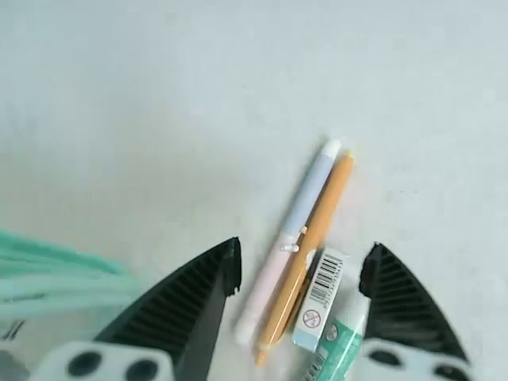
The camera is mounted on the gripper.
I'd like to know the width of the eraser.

About 16 millimetres.

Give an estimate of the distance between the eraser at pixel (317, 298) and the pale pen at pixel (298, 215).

About 54 millimetres.

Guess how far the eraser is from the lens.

About 217 millimetres.

